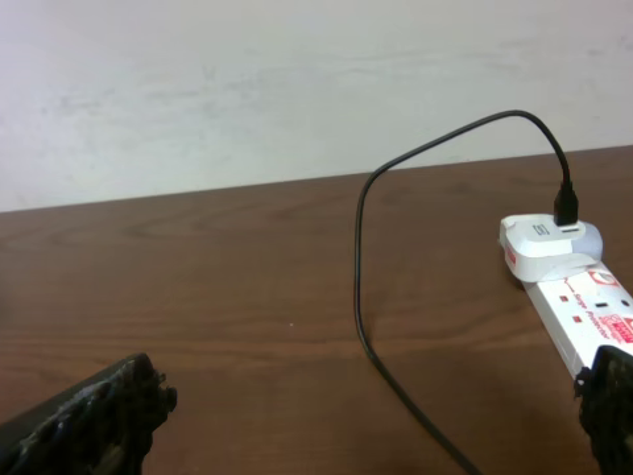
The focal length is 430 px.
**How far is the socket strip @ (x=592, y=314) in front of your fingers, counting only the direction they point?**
around 0.176 metres

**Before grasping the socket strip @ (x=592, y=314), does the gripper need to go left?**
no

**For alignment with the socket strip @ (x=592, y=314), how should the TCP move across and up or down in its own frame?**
0.158 metres right and 0.102 metres down

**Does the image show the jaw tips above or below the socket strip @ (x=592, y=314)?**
below

